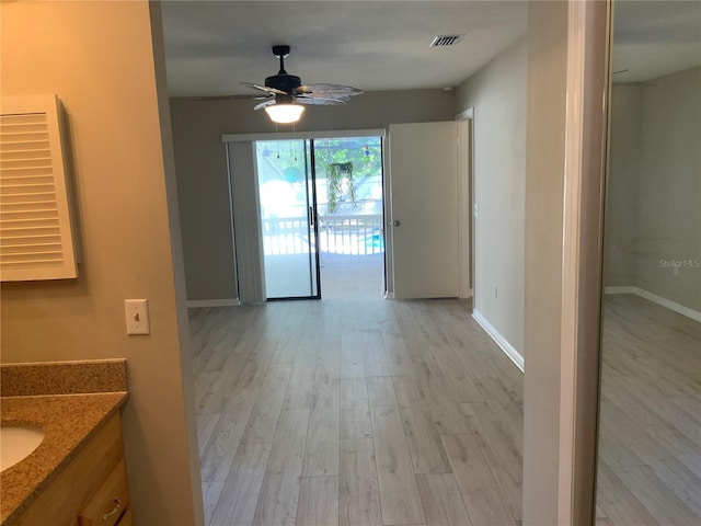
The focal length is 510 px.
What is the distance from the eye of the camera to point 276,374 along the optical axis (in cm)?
392

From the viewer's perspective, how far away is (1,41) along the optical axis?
140 centimetres

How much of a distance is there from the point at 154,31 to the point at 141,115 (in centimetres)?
24

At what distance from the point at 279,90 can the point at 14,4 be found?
216 cm

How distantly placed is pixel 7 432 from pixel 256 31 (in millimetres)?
2669

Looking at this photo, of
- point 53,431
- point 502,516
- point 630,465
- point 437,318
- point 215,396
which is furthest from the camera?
point 437,318

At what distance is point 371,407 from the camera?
130 inches

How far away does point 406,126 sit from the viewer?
18.6ft

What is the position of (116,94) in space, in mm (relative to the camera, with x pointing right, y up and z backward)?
(-654, 470, -1414)

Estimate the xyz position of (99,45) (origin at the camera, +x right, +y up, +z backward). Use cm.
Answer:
(-69, 60, -139)

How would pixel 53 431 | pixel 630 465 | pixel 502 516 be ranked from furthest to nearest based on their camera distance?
1. pixel 502 516
2. pixel 630 465
3. pixel 53 431

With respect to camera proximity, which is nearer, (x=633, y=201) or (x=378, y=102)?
(x=633, y=201)

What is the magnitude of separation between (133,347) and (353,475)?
1473 mm

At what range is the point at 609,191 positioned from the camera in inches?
56.2

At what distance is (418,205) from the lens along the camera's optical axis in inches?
230

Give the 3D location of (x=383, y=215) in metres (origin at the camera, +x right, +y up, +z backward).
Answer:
(0.40, 0.58, -6.12)

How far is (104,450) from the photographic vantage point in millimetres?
1423

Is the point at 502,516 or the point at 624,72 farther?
the point at 502,516

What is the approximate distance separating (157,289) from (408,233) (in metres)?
4.58

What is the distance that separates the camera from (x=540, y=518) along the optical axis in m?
1.79

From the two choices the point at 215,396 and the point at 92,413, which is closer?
the point at 92,413

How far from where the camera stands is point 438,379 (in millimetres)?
3705

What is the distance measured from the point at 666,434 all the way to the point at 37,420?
1847 mm
